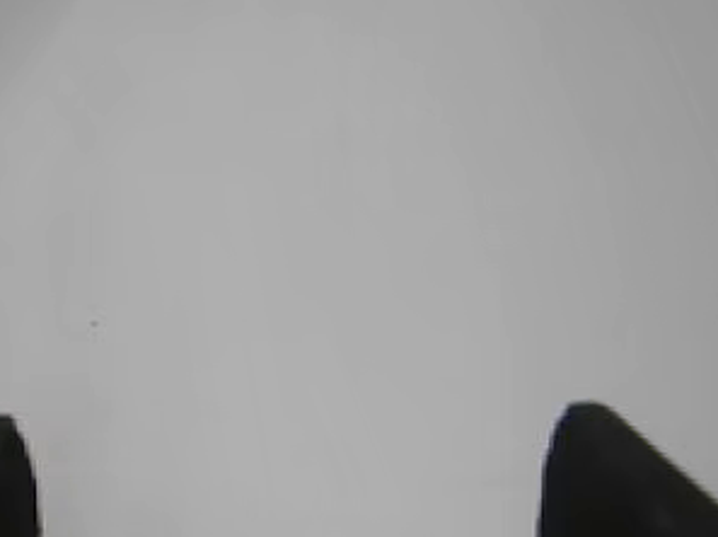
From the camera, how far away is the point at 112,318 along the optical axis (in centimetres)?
40.2

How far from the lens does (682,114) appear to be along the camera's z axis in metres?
0.434

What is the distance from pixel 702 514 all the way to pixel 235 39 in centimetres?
39.3

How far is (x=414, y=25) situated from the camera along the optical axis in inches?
18.35

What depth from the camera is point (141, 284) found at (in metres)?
0.409

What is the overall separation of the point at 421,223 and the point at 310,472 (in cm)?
10.0

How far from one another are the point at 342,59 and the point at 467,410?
0.512 feet

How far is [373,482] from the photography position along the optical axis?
0.365m

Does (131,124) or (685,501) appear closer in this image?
(685,501)

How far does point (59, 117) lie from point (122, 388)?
0.121m

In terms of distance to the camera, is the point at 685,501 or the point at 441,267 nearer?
the point at 685,501

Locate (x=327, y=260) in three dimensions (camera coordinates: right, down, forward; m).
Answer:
(-0.011, -0.003, 0.410)

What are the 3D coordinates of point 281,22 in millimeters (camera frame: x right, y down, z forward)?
(-31, -98, 470)

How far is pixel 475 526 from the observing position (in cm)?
35.5

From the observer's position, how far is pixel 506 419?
37.4 centimetres

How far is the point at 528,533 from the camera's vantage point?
0.353 metres

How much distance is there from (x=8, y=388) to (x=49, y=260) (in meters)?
0.051

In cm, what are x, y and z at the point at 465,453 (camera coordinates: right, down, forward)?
(3.3, 5.7, 36.8)

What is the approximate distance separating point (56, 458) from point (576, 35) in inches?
9.76

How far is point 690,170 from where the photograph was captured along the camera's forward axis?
421 mm
